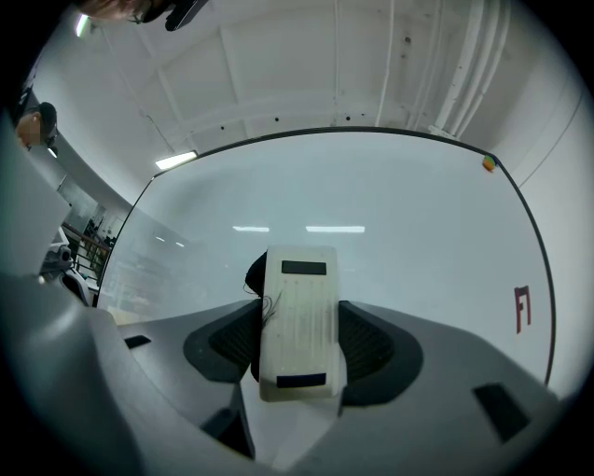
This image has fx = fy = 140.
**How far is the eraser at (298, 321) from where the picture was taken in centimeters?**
8.6

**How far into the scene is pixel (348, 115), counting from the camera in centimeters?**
150.6

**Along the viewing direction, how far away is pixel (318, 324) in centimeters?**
8.6

